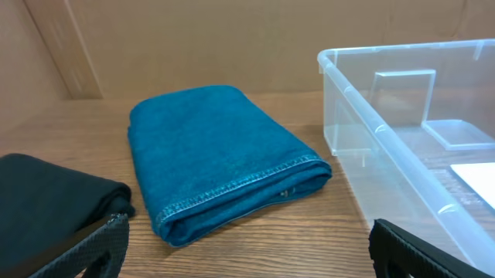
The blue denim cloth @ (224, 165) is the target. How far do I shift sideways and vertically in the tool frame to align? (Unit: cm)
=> Shift 2.7 cm left and 8.4 cm down.
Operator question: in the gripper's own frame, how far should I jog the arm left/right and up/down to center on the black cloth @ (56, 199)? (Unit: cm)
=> It's 21.7 cm left and 11.2 cm down.
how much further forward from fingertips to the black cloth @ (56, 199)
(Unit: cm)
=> Still 15.1 cm.
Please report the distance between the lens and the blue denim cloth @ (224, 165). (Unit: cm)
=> Estimated at 29.2 cm.
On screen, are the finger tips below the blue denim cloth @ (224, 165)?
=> Yes.
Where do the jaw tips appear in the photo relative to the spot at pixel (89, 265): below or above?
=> In the photo, the jaw tips are above the spot at pixel (89, 265).
